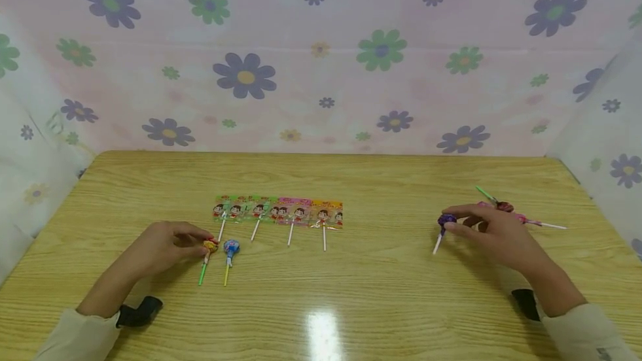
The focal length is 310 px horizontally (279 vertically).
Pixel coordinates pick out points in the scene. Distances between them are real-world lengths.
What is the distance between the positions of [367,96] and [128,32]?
1.233 feet

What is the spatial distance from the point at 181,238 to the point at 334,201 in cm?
27.7

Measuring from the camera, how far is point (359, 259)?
1.672ft

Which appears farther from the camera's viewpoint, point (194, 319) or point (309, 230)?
point (309, 230)

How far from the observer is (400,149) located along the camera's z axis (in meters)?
0.65

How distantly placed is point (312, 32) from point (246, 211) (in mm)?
345

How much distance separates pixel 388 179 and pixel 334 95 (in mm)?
223

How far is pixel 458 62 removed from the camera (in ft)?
1.54

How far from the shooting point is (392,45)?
0.44 meters

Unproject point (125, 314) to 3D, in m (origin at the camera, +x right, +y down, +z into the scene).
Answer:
(-0.250, 0.189, 0.392)

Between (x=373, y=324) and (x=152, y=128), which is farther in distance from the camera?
(x=152, y=128)

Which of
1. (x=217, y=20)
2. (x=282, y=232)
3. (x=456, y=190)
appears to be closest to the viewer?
(x=217, y=20)

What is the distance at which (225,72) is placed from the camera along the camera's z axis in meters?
0.47

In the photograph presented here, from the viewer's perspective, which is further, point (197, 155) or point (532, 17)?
point (197, 155)

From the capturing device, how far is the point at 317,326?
43.8 cm

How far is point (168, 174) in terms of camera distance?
24.07 inches

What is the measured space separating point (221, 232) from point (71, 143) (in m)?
0.36

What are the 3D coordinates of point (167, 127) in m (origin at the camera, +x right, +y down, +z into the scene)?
(-0.299, -0.116, 0.579)

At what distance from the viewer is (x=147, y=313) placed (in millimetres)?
424

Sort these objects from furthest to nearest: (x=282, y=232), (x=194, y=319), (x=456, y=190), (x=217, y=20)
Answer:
1. (x=456, y=190)
2. (x=282, y=232)
3. (x=194, y=319)
4. (x=217, y=20)

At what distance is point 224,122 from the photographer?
568mm

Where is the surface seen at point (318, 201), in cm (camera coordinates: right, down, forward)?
(-0.5, 4.3, 57.6)

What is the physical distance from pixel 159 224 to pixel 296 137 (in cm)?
30.3
